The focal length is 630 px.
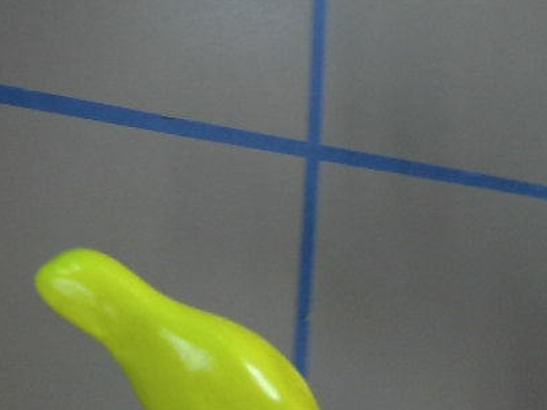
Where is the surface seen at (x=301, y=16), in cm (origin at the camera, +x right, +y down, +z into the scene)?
(1.7, -11.7, 39.2)

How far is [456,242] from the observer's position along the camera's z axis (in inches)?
17.15

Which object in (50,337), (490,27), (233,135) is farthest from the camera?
(490,27)

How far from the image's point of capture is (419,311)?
421 millimetres

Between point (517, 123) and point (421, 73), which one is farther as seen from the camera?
point (517, 123)

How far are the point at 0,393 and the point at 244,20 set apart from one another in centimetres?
24.7

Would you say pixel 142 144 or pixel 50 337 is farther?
pixel 142 144

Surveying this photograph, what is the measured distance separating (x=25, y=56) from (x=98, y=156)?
2.54 inches

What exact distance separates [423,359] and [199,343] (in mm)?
317

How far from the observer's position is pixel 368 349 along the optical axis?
1.322 ft

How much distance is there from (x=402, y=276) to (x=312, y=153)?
0.333 ft

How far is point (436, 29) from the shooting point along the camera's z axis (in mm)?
435

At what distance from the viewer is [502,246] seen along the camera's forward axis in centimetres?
45.2

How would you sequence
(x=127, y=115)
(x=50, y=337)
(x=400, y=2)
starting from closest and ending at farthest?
(x=50, y=337)
(x=127, y=115)
(x=400, y=2)

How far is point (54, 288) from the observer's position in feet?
0.461

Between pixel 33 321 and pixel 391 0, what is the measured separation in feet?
0.982

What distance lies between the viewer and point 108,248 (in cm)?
33.7

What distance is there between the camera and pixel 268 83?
0.381 meters

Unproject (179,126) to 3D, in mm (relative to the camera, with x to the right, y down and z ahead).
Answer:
(-54, -45, 356)

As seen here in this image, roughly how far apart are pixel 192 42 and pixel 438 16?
178mm

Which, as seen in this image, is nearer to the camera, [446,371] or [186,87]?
[186,87]

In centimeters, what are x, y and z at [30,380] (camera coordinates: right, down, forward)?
(-12.5, 9.1, 31.6)

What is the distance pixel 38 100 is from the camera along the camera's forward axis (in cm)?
32.3
